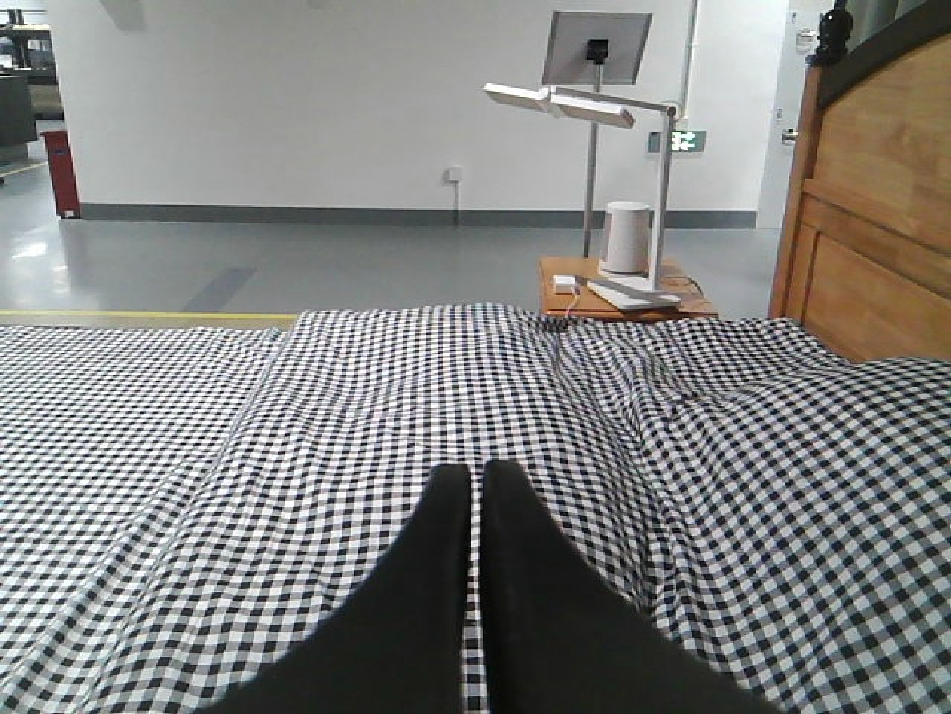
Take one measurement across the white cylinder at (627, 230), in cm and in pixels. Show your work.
Real span ≈ 18.3 cm
Edge pixels: (624, 274), (629, 203)
Apparent span = √((629 - 624)² + (274 - 203)²) = 71 px
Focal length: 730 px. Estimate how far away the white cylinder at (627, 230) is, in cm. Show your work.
Distance from the camera = focal length × real span / apparent span = 730 × 18.3 / 71 = 188.2 cm
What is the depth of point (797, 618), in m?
0.681
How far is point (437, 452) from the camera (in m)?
0.916
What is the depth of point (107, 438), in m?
1.091
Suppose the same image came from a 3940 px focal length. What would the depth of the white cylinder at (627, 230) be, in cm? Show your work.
Distance from the camera = focal length × real span / apparent span = 3940 × 18.3 / 71 = 1015.5 cm
